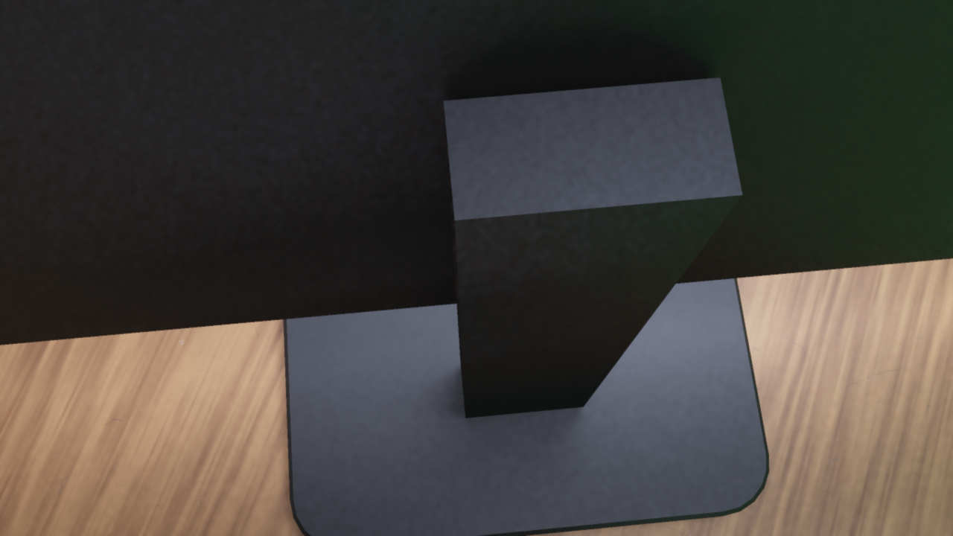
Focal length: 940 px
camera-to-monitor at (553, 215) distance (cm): 18.1
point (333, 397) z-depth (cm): 43.9
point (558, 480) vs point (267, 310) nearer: point (267, 310)
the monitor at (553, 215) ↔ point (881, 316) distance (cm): 33.7
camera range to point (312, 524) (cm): 42.2
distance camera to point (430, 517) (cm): 42.3
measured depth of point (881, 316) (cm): 46.1
